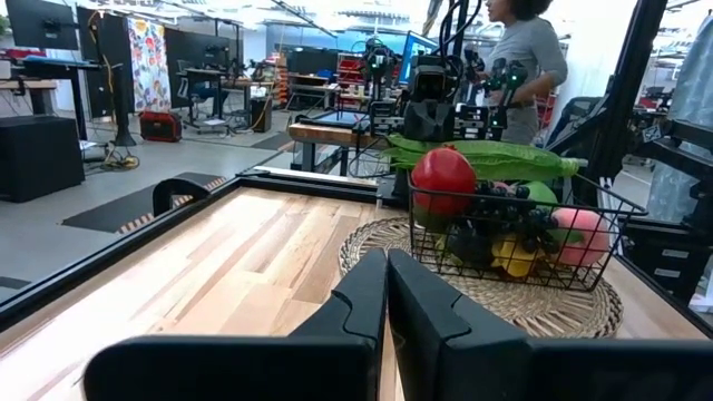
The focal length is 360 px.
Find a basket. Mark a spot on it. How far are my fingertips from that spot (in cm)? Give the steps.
Where the fingertips would meet: at (392, 266), depth ≈ 11.0 cm
Basket: at (501, 233), depth ≈ 46.7 cm
Ahead = object depth − fingertip depth = 46.7 − 11.0 = 35.7 cm
Right of the fingertips ≈ 17.5 cm
Down from the fingertips ≈ 2.0 cm
Distance = √(ahead² + right² + down²) = √(35.7² + 17.5² + 2.0²) = 39.8 cm
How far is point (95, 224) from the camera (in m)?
2.368
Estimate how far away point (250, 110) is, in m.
5.489
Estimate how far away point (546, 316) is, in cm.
41.1
